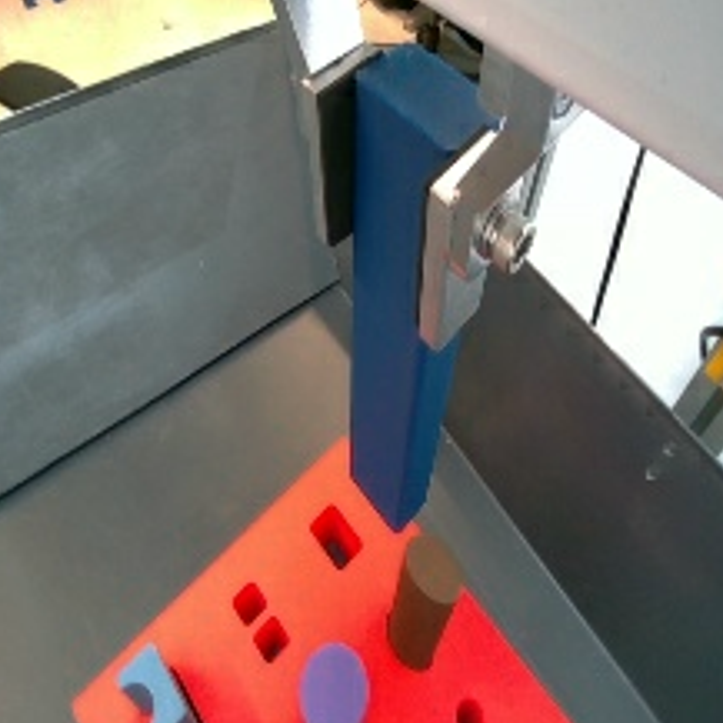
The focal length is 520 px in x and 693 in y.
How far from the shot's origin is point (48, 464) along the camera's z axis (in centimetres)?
45.4

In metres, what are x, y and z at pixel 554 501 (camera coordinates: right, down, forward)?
(0.157, 0.085, 0.418)

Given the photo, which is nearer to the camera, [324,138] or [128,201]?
[324,138]

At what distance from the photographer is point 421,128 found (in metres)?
0.12

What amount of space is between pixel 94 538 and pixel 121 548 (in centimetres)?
2.4

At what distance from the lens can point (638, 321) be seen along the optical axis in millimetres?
439

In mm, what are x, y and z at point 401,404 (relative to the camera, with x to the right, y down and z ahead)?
(14, 11, 183)

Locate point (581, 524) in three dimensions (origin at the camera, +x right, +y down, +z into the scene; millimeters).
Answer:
(173, 96, 403)

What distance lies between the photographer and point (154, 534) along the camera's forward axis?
43.2 cm

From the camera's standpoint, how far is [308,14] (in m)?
0.12

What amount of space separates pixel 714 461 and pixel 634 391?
5.7cm

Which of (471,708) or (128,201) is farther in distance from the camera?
(128,201)

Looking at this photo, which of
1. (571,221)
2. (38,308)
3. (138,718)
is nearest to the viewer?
(138,718)

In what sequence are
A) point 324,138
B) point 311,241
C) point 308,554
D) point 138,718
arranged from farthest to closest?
point 311,241, point 308,554, point 138,718, point 324,138

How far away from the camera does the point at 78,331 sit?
458 mm

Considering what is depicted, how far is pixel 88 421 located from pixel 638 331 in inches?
18.93

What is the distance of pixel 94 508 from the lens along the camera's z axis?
43.9 centimetres

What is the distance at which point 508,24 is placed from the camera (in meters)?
0.08

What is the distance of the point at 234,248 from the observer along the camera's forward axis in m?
0.52

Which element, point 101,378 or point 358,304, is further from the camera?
point 101,378

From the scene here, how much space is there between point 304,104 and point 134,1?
2650 millimetres

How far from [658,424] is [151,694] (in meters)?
0.34

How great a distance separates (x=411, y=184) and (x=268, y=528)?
11.70 inches
